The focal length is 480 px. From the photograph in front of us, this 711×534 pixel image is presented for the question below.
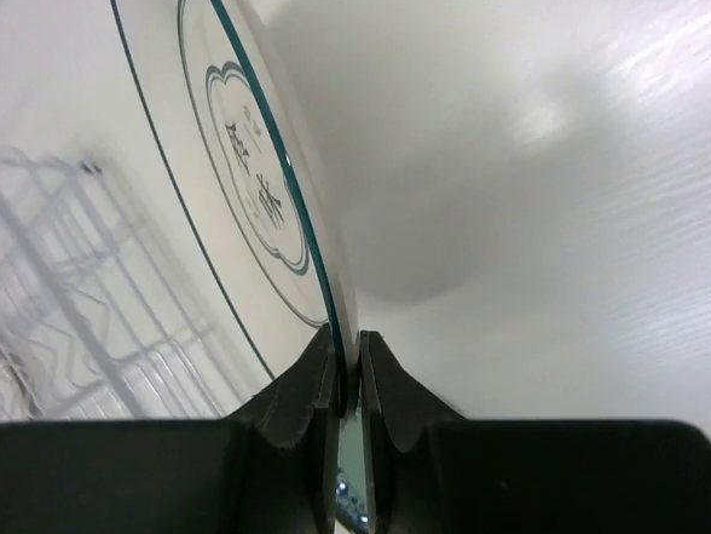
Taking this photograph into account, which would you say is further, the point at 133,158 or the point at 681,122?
the point at 133,158

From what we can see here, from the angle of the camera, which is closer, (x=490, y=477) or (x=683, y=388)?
(x=490, y=477)

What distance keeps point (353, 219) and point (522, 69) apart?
139 mm

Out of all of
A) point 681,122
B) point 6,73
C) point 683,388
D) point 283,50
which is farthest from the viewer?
point 6,73

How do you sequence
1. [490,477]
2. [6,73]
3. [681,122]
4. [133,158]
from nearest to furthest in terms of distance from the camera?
[490,477] < [681,122] < [133,158] < [6,73]

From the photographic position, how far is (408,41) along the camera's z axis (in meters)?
0.286

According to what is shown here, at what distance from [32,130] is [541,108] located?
44.5cm

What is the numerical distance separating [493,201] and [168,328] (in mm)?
311

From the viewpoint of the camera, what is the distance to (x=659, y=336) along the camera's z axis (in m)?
0.272

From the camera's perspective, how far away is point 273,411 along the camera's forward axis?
83 mm

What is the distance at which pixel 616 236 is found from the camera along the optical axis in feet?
0.878

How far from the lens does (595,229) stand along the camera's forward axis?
27.1 cm

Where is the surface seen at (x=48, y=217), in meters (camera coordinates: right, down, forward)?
(-0.302, -0.049, 0.465)

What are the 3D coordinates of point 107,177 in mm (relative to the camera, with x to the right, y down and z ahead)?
(-219, -79, 417)

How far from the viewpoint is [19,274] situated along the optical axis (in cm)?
50.8

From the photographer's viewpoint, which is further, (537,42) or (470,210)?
(470,210)

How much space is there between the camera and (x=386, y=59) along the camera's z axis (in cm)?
29.4

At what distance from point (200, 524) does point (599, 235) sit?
0.284 meters

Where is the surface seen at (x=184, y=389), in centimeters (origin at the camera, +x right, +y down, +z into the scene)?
(-16.3, 11.6, 45.1)

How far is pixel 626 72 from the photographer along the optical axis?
245mm

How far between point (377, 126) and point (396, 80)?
0.030 m

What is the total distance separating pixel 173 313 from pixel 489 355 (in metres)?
0.278

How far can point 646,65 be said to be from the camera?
241mm
